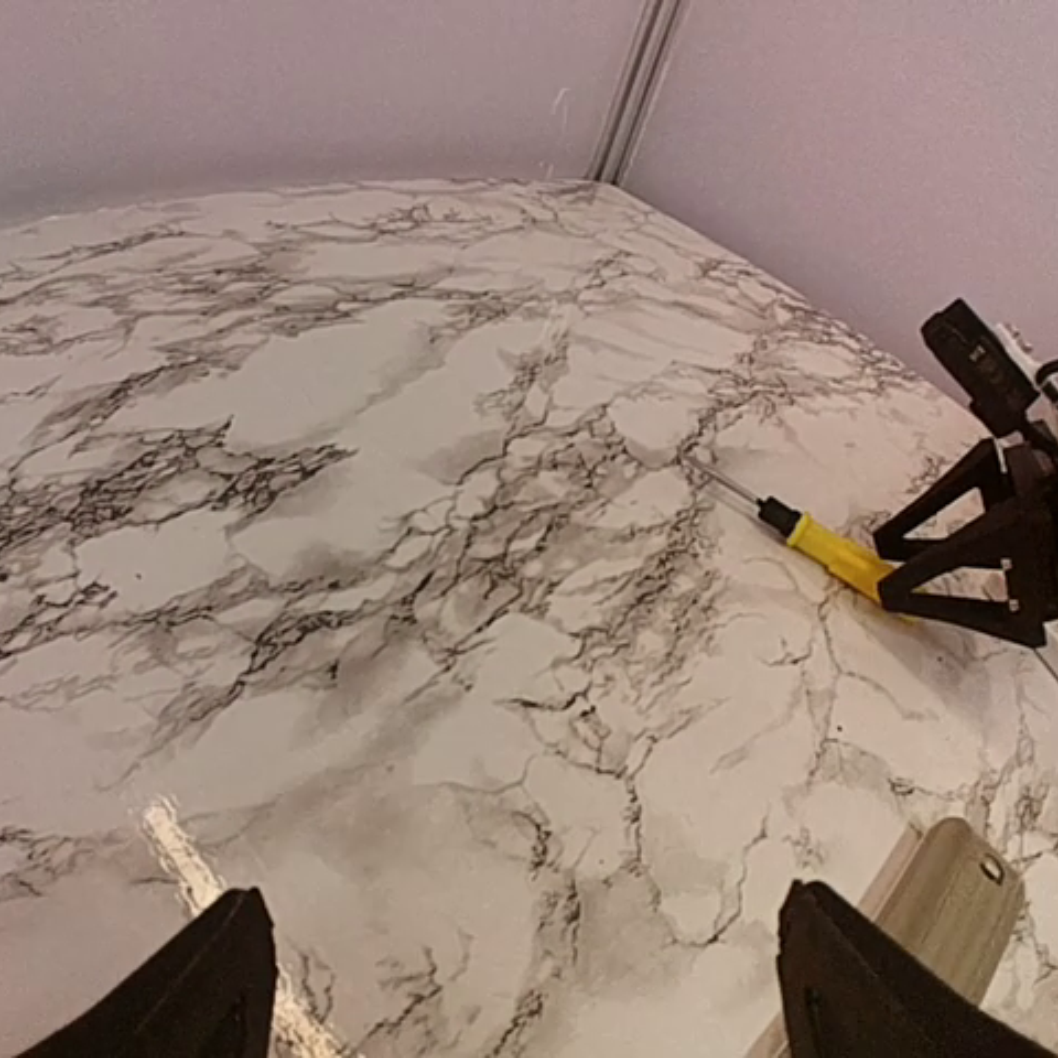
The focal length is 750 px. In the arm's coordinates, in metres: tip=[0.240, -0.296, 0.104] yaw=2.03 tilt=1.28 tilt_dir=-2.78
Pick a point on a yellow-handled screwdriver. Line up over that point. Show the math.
Yellow-handled screwdriver: at (836, 552)
Where the gripper would land: (416, 1045)
Gap right in the picture ≈ 0.179 m
Gap up in the picture ≈ 0.215 m
Picture right, in the arm's axes = (cos(yaw), sin(yaw)) = (cos(2.03), sin(2.03)) = (-0.443, 0.896)
Picture up, in the arm's axes = (-sin(yaw), cos(yaw)) = (-0.896, -0.443)
Move = gap right · picture right + gap up · picture up = 0.179 · (-0.443, 0.896) + 0.215 · (-0.896, -0.443) = (-0.272, 0.065) m
Target = tip + move = (0.240, -0.296) + (-0.272, 0.065) = (-0.032, -0.231) m
Distance to move = √((-0.272)² + 0.065²) = 0.280 m
Lined up before moving (within 0.02 m)? 0.280 ≥ 0.02, so no
